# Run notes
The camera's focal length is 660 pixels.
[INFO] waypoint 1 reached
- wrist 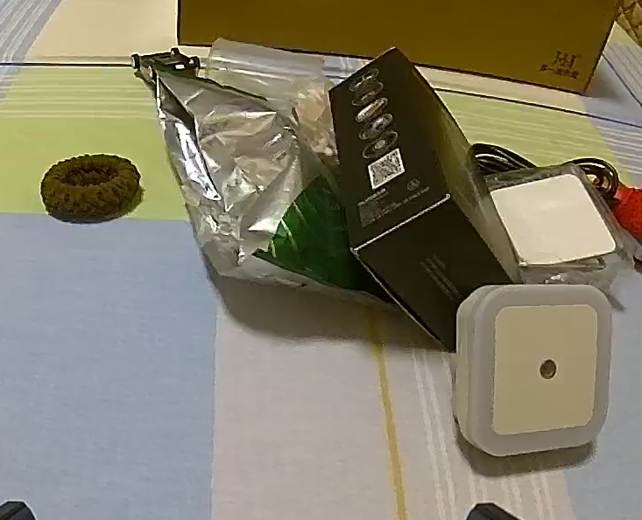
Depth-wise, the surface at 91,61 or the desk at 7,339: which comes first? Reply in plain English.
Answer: The nearer one is the desk at 7,339.
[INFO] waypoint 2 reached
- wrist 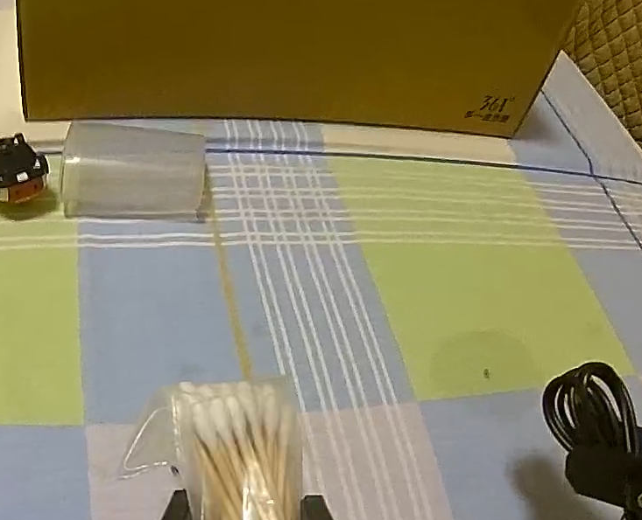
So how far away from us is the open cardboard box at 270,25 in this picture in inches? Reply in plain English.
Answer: It's about 13.6 inches away.
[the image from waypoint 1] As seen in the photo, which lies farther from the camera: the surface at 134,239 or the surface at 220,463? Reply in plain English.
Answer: The surface at 134,239 sits farther back.
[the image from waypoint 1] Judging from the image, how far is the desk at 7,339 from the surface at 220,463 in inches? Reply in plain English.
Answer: roughly 4.2 inches
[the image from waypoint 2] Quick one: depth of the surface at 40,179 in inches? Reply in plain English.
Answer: The depth is 11.8 inches.
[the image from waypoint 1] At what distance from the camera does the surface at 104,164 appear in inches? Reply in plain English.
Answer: Its depth is about 12.9 inches.
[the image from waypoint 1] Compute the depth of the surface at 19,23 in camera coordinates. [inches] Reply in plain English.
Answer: Estimated at 18.3 inches.
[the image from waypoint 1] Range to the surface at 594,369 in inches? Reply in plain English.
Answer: It's roughly 9.7 inches from the lens.
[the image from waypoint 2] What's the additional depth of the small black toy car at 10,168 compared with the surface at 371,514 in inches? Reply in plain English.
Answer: 2.1 inches farther.
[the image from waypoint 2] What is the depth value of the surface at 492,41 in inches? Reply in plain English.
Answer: Close to 15.3 inches.
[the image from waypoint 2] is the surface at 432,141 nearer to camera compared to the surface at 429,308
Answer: No
